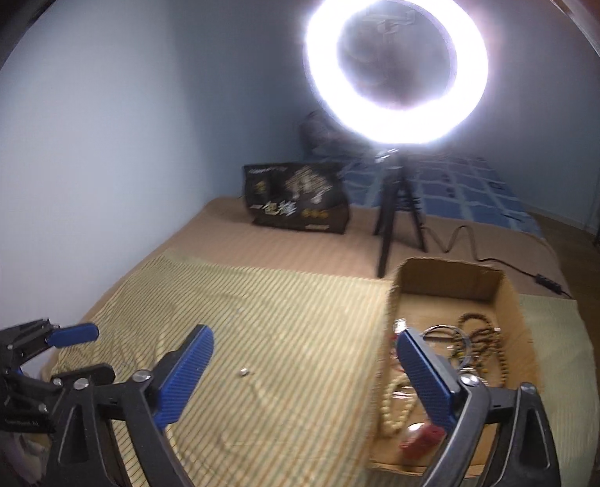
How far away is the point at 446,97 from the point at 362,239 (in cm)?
32.2

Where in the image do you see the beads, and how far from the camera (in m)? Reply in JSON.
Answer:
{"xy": [484, 339], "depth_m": 0.220}

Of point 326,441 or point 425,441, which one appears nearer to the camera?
point 425,441

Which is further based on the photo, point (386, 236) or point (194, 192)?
point (194, 192)

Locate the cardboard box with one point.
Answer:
(512, 300)

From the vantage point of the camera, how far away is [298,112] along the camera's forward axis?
1100 mm

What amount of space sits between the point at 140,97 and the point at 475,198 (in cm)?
101.9

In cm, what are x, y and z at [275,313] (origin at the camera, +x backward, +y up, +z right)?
(-34.3, -10.2, -3.6)

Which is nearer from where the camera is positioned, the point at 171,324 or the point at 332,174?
the point at 171,324

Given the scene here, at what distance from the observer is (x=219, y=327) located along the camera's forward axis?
12.99 inches

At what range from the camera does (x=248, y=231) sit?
564 millimetres

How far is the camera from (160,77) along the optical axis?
18.13 inches

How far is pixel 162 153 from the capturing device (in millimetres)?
543

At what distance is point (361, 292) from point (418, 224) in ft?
0.553

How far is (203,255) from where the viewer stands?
1.641 feet

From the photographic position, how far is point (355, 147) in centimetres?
107.7

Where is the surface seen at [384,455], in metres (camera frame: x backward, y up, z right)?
(-0.151, -0.199, 0.080)

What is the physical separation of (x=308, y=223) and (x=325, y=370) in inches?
12.87

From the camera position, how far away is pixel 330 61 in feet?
0.965
